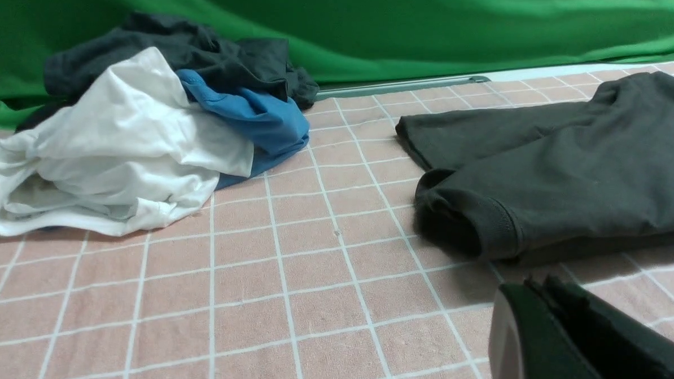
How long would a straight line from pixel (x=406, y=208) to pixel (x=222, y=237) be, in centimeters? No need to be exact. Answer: 15
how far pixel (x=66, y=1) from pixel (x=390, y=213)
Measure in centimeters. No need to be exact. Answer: 42
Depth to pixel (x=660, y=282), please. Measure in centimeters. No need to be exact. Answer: 33
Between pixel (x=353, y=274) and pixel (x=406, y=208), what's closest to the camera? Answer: pixel (x=353, y=274)
